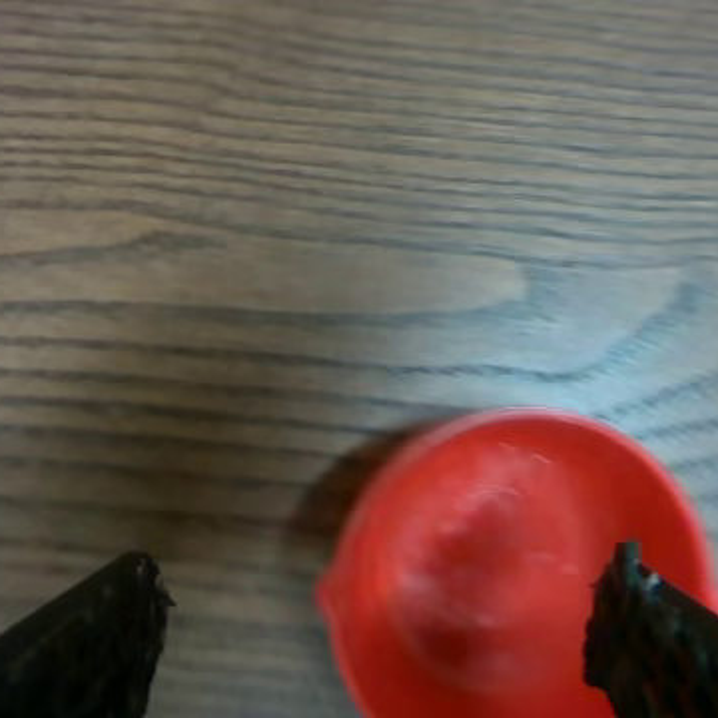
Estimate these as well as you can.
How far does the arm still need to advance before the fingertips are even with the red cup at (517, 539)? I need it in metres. 0.034
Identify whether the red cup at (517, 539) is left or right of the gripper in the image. right
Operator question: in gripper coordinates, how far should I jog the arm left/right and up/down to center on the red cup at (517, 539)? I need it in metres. right 0.027, down 0.021
